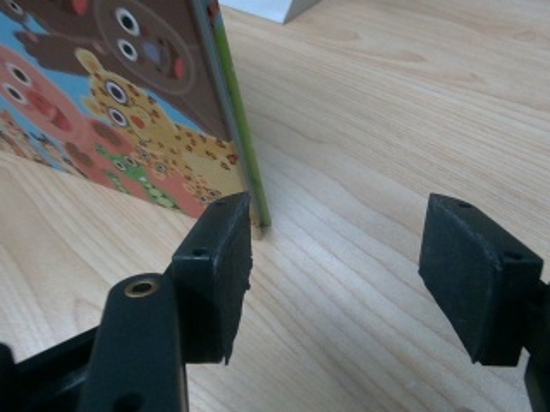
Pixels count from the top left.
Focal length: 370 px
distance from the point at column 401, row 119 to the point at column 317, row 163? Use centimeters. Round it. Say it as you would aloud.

Five centimetres

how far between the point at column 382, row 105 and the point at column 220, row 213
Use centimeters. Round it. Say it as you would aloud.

Fifteen centimetres

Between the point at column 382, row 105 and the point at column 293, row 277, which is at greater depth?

The point at column 382, row 105

